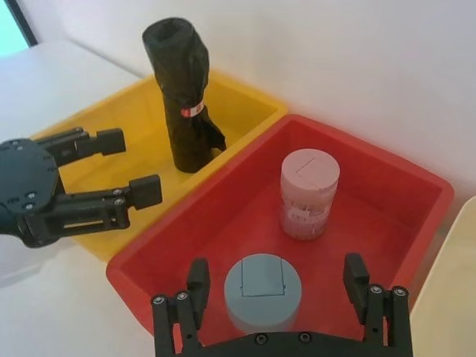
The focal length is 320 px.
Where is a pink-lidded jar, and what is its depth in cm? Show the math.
Location: (310, 175)
Opposite edges: (281, 194), (334, 194)
Span in pixels = 334 − 281 = 53 px
Actual span ≈ 4.5 cm
Distance = focal length × actual span / span in pixels = 320 × 4.5 / 53 = 27.2 cm
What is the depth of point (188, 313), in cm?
13.9
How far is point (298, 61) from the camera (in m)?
0.329
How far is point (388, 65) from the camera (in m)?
0.276
